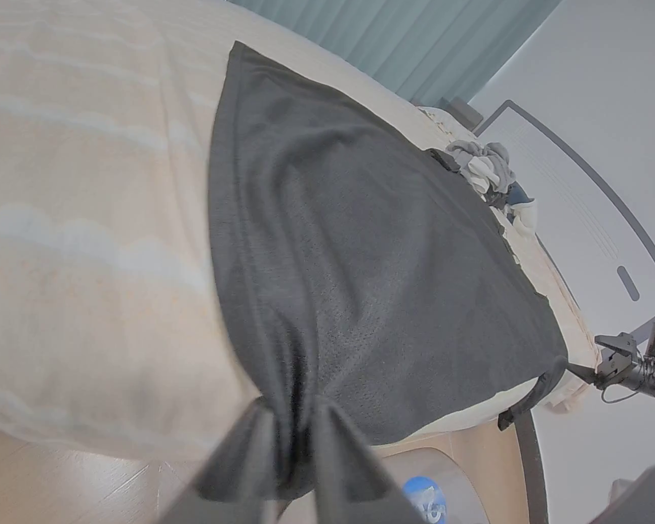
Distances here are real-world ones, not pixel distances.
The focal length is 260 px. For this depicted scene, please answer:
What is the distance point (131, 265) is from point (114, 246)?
1.0cm

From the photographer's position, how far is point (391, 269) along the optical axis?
6.06 inches

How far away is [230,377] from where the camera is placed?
3.56 inches

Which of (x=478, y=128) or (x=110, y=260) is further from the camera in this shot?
(x=478, y=128)

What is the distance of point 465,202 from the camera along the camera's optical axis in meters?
0.407

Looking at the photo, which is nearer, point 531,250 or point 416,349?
point 416,349

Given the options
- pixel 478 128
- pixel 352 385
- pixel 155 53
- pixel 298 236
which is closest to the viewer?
pixel 352 385

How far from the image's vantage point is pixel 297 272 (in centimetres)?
11.3

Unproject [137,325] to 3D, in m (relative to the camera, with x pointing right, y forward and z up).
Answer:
(-0.064, 0.075, -0.022)

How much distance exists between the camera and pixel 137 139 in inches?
4.38

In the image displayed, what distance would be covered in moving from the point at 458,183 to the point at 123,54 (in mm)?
555

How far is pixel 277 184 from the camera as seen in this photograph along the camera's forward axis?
136 millimetres

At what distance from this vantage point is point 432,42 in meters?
1.357

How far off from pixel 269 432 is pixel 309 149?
17.9cm

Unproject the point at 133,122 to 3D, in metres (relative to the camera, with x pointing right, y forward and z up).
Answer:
(-0.109, 0.116, 0.082)

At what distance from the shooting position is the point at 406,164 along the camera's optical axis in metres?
0.316

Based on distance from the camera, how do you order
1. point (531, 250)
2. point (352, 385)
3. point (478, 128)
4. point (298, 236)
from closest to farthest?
point (352, 385), point (298, 236), point (531, 250), point (478, 128)

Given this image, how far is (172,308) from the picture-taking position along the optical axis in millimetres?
84

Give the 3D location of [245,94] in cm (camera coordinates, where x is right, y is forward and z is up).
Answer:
(-6.8, 20.0, 14.8)

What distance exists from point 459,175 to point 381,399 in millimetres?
639

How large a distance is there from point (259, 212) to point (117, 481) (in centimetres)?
50.0

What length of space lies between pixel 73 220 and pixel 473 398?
232 mm

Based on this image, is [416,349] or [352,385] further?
[416,349]
